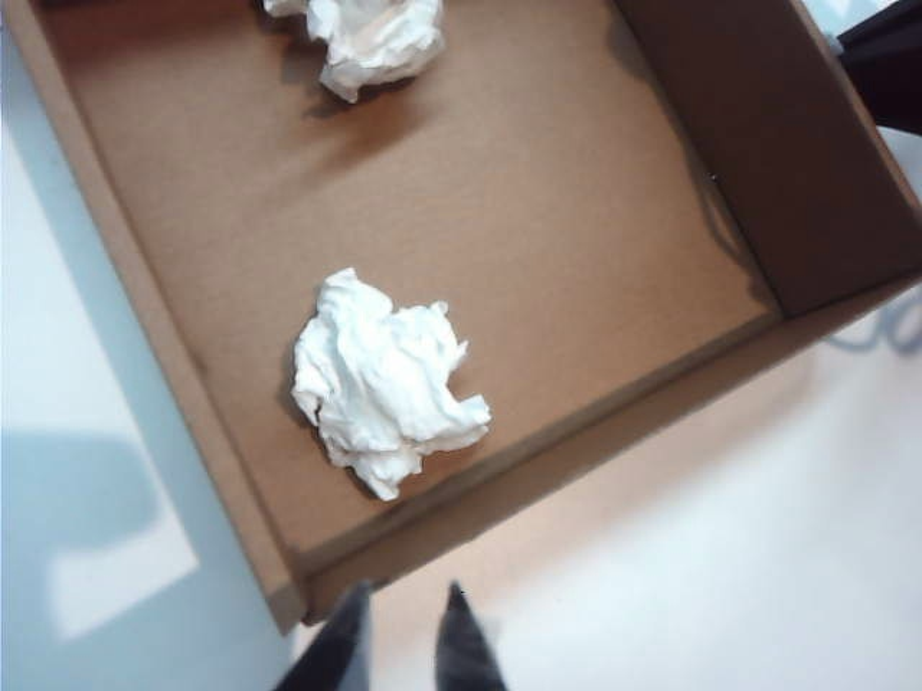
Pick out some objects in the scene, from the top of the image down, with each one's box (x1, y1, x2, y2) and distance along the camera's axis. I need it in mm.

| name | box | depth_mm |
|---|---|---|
| brown cardboard box | [6, 0, 922, 628] | 235 |
| crumpled white tissue | [264, 0, 444, 104] | 193 |
| crumpled white tissue | [291, 268, 491, 500] | 166 |

